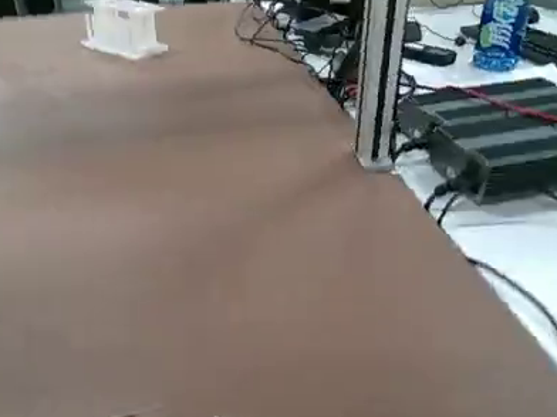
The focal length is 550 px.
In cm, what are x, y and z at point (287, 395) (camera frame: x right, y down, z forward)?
(0.7, 14.7, 42.3)

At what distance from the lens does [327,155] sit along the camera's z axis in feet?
2.633

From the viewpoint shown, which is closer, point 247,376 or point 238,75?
point 247,376

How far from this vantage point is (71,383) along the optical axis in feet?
1.408

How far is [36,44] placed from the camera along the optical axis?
138.9 centimetres

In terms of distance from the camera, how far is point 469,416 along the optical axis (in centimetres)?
41.0

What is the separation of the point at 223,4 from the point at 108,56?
56.3cm

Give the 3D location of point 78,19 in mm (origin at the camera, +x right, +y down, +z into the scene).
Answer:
(-592, -559, 1631)

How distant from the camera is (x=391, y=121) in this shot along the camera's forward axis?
0.755 metres

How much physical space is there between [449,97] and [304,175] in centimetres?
27.2

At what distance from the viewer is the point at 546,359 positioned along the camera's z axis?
0.461 meters

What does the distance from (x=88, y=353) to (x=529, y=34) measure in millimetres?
1238

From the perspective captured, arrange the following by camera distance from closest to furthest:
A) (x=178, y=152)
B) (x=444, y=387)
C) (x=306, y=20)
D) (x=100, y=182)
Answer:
(x=444, y=387) < (x=100, y=182) < (x=178, y=152) < (x=306, y=20)

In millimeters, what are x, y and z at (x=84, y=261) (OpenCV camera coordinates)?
(-210, 58, 578)

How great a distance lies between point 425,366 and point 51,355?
0.318 metres

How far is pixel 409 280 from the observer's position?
1.809ft

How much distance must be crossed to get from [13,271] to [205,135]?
0.394 m

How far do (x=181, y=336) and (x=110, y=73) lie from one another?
2.745 feet

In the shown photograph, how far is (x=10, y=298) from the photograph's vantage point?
522mm

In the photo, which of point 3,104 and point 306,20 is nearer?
point 3,104

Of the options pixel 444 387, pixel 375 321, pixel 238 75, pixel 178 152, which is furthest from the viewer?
pixel 238 75

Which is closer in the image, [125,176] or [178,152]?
[125,176]

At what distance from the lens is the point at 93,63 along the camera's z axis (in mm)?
1229
